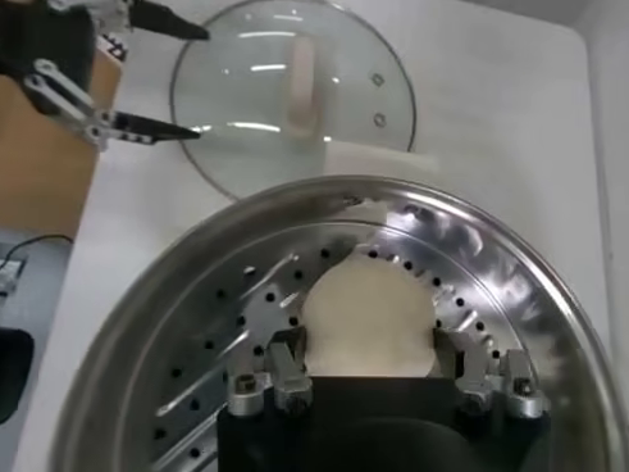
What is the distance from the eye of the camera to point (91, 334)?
41.3cm

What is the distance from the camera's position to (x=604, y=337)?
0.455m

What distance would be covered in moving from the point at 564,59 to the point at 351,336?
0.545 meters

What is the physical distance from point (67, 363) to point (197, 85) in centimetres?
31.4

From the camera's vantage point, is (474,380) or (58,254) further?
(58,254)

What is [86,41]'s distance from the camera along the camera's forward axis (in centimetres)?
31.2

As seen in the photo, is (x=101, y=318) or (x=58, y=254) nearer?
(x=101, y=318)

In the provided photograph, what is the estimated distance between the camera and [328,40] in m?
0.513

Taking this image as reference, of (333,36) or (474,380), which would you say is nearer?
(474,380)

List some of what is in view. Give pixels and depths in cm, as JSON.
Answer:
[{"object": "steamer", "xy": [231, 302], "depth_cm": 27.2}]

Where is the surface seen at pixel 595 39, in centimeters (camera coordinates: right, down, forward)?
(39.7, -27.9, 55.8)

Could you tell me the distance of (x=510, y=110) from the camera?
1.703 ft

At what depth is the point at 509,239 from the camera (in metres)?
0.255

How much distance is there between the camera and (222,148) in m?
0.468

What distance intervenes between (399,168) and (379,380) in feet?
1.143

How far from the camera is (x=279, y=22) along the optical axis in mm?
513

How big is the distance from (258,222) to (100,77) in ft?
4.204

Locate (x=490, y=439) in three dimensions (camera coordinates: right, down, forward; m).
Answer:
(0.057, 0.065, 0.129)
